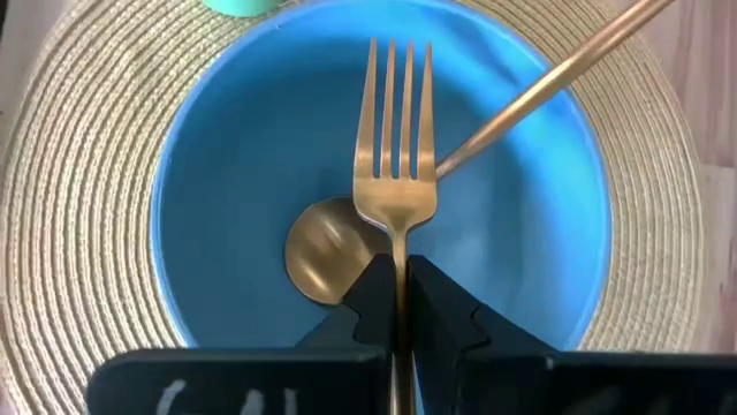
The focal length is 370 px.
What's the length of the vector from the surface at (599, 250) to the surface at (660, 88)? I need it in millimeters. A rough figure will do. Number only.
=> 145
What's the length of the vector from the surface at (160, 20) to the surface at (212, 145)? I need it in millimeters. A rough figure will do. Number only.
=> 102
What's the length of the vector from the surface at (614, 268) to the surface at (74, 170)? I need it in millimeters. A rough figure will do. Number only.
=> 287
